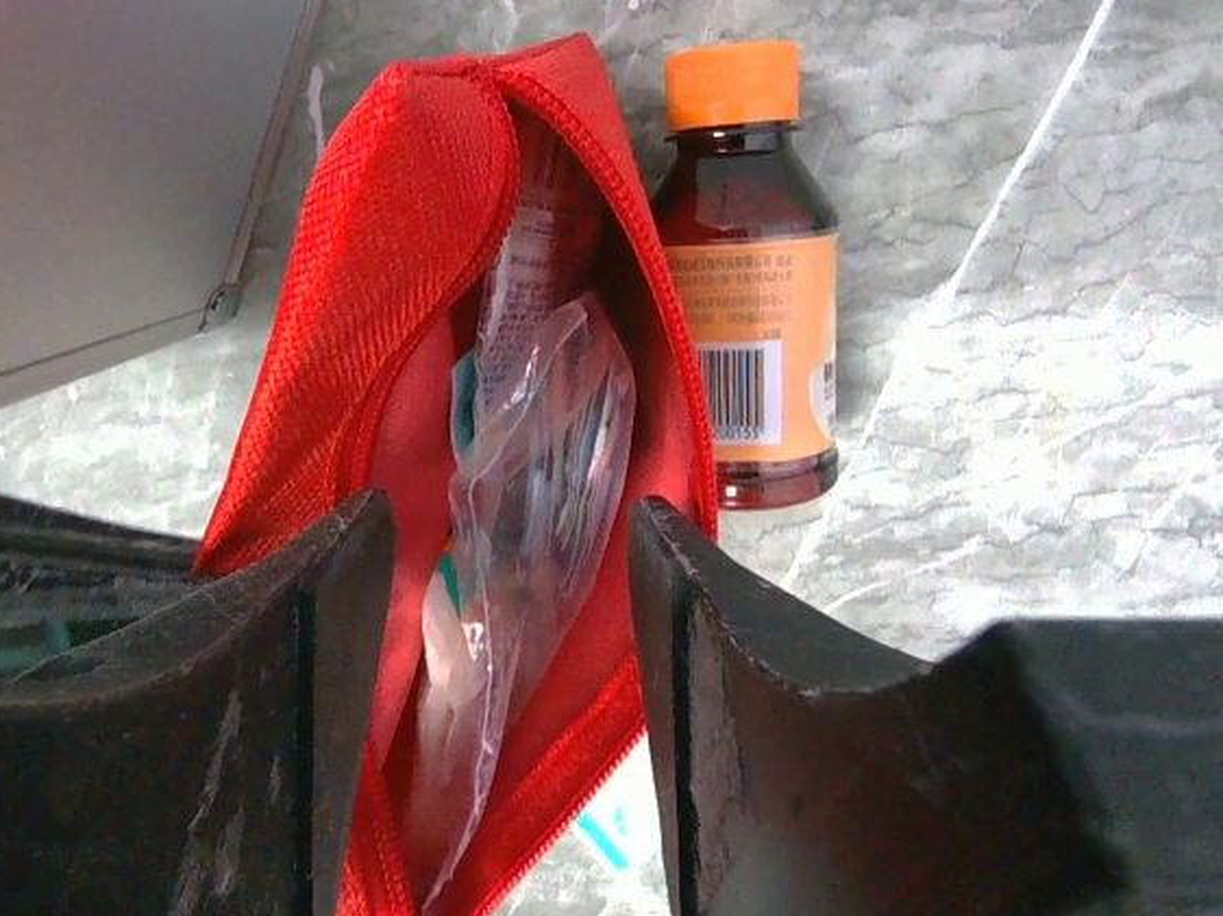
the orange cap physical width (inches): 0.6
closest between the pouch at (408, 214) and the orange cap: pouch
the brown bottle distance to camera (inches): 6.9
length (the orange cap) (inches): 1.1
